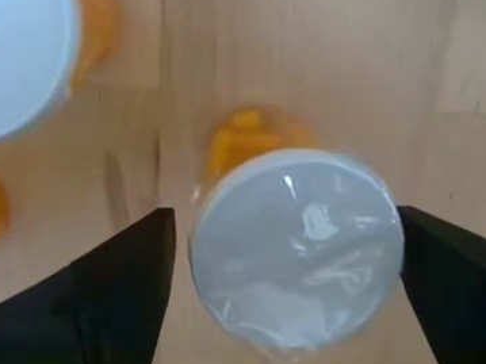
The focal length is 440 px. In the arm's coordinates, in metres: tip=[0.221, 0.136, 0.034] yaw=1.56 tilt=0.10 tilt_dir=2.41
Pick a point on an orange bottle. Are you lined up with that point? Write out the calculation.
Orange bottle: pixel (294, 249)
Going straight down, the gripper lands at: (285, 236)
Error right in the picture ~ -0.001 m
Error up in the picture ~ 0.005 m (as if seen from straight overhead; perspective puts the point's pixel below the landing spot)
Picture right, in the arm's axes = (cos(yaw), sin(yaw)) = (cos(1.56), sin(1.56)) = (0.011, 1.000)
Picture up, in the arm's axes = (-sin(yaw), cos(yaw)) = (-1.000, 0.011)
Move = error right * picture right + error up * picture up = -0.001 * (0.011, 1.000) + 0.005 * (-1.000, 0.011) = (-0.005, -0.001) m
New position = tip + move = (0.221, 0.136) + (-0.005, -0.001) = (0.216, 0.135) m
Distance to move = sqrt((-0.005)**2 + (-0.001)**2) = 0.005 m
Lined up (within 0.02 m)? 0.005 < 0.02, so yes
